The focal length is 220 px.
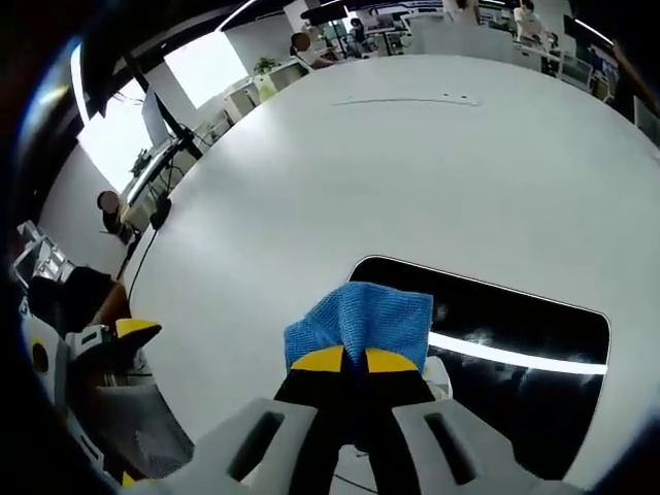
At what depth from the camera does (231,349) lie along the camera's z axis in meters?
0.16

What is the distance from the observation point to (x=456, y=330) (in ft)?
0.39

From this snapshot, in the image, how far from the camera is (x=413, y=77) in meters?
0.38

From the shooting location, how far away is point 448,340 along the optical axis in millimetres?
116

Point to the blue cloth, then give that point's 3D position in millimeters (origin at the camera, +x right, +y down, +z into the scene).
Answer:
(361, 320), at (10, 35, 105)

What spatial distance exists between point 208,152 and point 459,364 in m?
0.81

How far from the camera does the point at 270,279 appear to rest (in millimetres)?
190

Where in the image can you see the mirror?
[516,382]

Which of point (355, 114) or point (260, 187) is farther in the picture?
point (355, 114)

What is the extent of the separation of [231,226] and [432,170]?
0.819ft

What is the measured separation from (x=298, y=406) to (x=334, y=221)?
16.5 centimetres

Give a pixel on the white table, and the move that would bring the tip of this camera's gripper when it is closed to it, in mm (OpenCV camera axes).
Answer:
[433,175], offset (81, -130, 67)

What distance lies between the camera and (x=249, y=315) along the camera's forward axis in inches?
6.97

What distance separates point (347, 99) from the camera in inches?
15.08

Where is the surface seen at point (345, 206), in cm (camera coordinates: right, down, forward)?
(0.4, -4.2, 20.7)

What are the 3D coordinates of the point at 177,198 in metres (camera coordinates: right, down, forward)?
(-0.441, -0.140, 0.450)

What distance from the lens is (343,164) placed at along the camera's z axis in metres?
0.25

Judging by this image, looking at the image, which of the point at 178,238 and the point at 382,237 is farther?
the point at 178,238

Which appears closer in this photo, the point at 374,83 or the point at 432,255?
the point at 432,255

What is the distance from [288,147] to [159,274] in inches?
12.58
